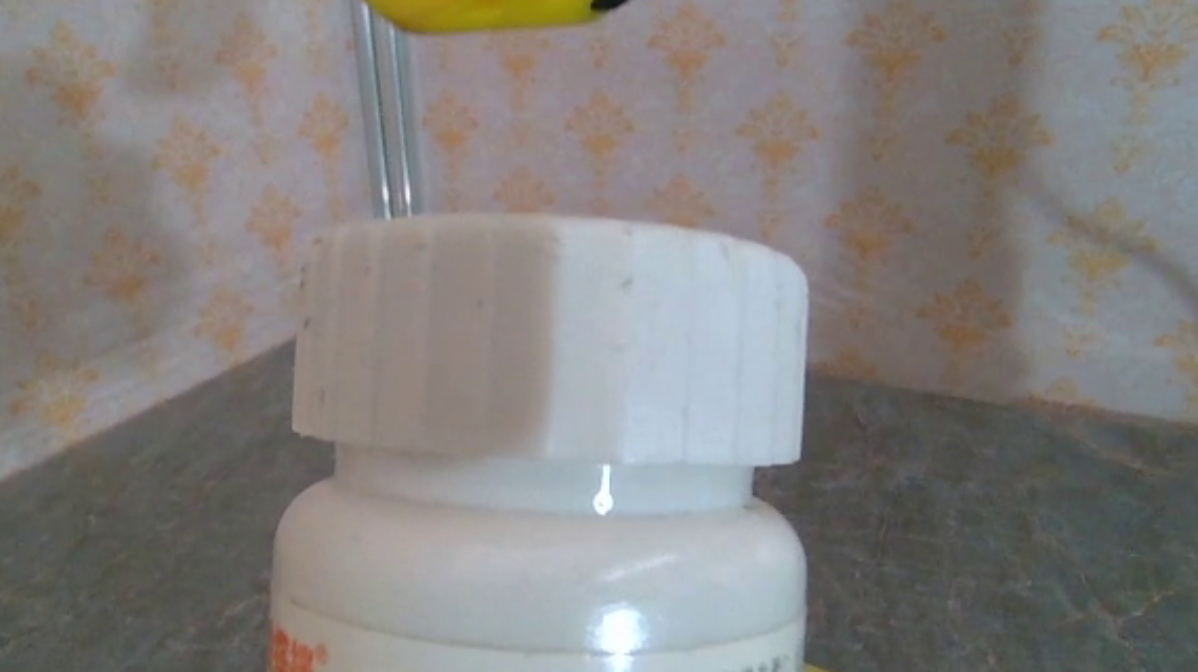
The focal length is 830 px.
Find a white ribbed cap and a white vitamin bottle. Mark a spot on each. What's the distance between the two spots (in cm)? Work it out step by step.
White ribbed cap: pixel (549, 366), depth: about 5.6 cm
White vitamin bottle: pixel (539, 628), depth: about 5.4 cm
Gap in the image plane: about 1.7 cm
Depth gap = 5.6 - 5.4 = 0.2 cm
Total distance = sqrt(gap in the image plane^2 + depth gap^2) = sqrt(1.7^2 + 0.2^2) = 1.7 cm
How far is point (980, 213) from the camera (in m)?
0.555
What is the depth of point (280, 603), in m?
0.064
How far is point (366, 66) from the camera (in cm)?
71.5
